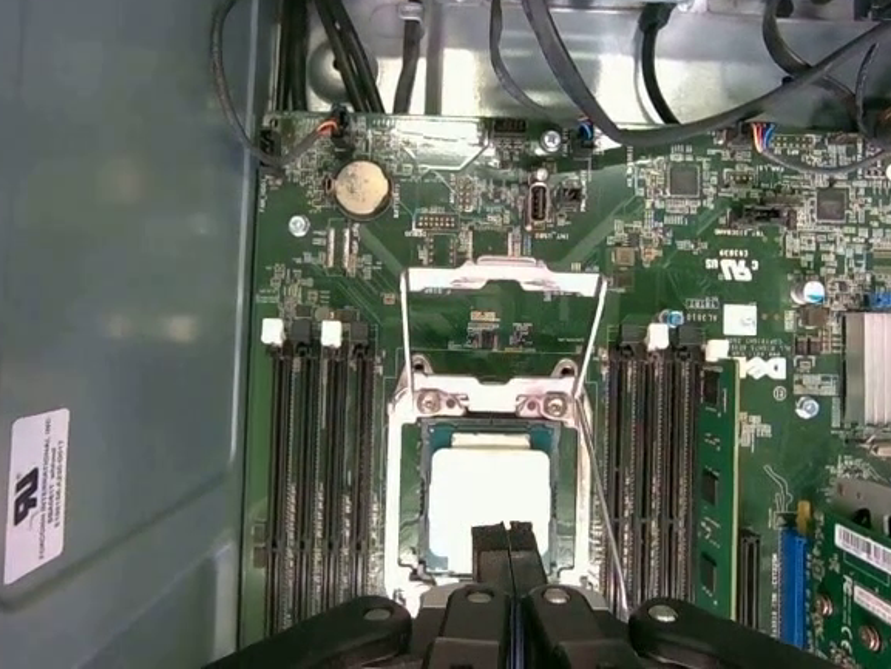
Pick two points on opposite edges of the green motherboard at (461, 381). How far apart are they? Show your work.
Physical span ≈ 22.5 cm
Edges: (248, 379), (844, 385)
Span in the image = √((844 - 248)² + (385 - 379)²) = 596 px
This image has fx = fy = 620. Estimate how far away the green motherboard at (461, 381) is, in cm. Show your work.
Distance = focal length × physical span / span in the image = 620 × 22.5 / 596 = 23.4 cm
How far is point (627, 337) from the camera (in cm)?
21.4
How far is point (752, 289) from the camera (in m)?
0.234
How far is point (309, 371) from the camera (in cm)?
22.5
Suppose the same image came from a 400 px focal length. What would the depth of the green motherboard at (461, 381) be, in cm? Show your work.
Distance = focal length × physical span / span in the image = 400 × 22.5 / 596 = 15.1 cm
